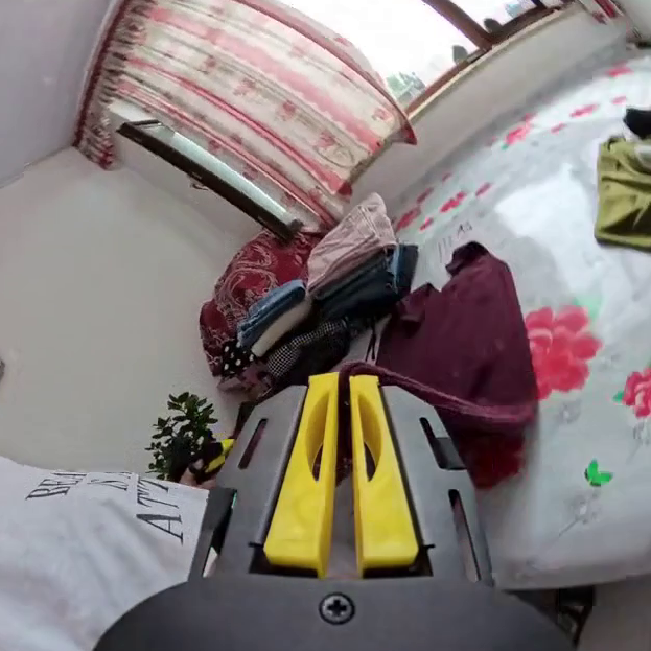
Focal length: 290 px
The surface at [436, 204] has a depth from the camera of 1.98 m.
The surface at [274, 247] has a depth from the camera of 2.68 m.
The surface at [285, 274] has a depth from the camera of 2.48 m.
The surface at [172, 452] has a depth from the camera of 1.43 m.
